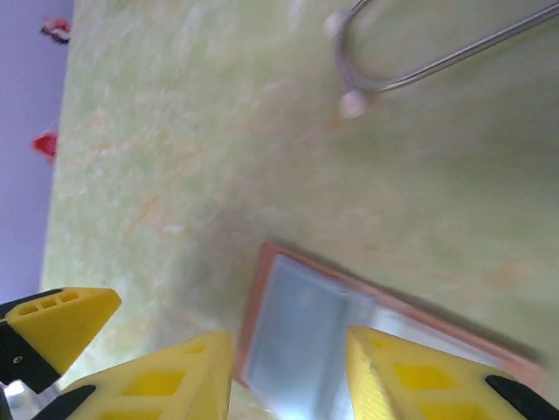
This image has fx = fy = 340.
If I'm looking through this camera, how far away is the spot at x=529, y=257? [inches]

5.8 in

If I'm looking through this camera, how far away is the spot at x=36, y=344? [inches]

8.4 in

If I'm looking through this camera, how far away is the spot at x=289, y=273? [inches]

8.4 in

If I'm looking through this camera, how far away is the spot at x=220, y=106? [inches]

10.7 in

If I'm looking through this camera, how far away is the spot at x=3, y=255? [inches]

20.6 in

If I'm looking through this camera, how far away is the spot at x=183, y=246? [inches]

11.6 in

